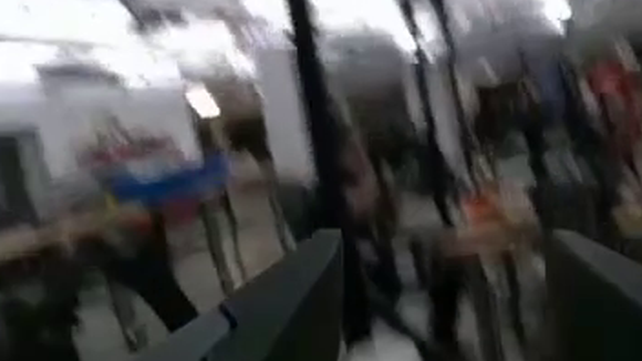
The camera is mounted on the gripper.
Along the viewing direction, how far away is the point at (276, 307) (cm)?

I'd say 7.6 cm.

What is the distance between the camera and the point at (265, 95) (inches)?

Around 217.5 in.

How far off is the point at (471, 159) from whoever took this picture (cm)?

Roughly 313.8 cm.

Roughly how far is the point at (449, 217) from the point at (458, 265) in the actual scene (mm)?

roughly 234 mm

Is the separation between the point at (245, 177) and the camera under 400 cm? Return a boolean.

False

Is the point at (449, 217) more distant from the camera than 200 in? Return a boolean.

False

